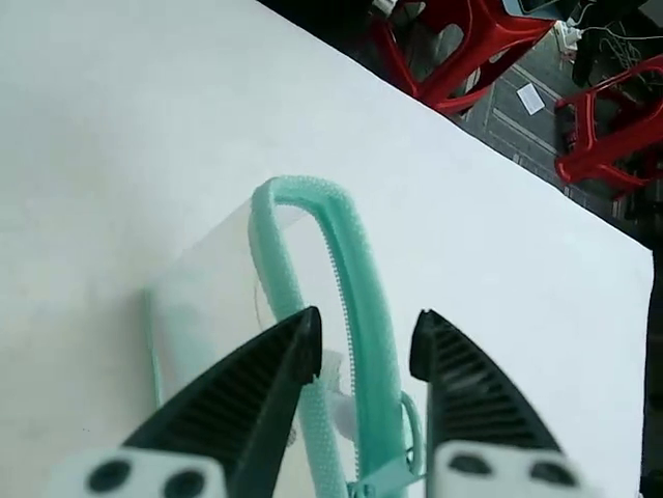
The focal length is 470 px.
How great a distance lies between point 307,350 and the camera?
12.5 cm

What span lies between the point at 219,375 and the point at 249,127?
271 mm

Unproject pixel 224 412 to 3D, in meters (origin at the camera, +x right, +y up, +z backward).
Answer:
(-0.023, -0.032, -0.092)

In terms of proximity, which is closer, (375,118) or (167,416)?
(167,416)

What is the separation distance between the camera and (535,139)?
1.534 meters

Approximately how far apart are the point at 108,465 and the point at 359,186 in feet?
1.038

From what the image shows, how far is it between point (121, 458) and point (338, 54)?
364 mm

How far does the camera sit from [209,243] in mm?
318

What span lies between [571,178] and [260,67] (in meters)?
1.491

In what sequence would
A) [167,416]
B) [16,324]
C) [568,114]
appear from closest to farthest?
[167,416] < [16,324] < [568,114]

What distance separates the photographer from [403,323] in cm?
37.4

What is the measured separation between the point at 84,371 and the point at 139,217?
0.099 m

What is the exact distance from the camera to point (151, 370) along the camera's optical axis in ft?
0.968

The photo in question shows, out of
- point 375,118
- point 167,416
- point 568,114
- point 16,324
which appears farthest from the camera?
point 568,114

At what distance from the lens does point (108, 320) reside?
289mm

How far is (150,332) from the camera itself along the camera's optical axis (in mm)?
297

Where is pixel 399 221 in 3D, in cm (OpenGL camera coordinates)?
(4.7, 2.3, -38.5)

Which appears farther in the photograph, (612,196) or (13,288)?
(612,196)

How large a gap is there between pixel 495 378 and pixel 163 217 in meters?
0.261

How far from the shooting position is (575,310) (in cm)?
45.6

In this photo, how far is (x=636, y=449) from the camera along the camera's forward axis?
0.465 m

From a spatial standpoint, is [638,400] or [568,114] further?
[568,114]

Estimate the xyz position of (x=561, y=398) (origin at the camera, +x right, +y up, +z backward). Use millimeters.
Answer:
(203, -138, -434)
